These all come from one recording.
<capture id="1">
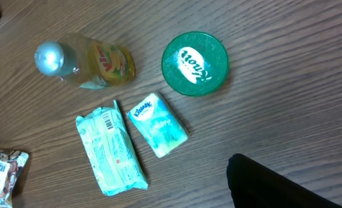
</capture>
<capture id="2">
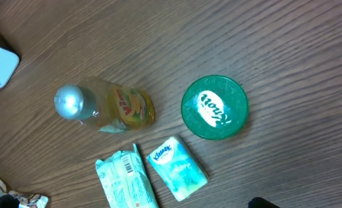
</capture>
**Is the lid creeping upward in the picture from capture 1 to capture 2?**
no

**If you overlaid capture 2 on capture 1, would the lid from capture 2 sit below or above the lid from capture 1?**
below

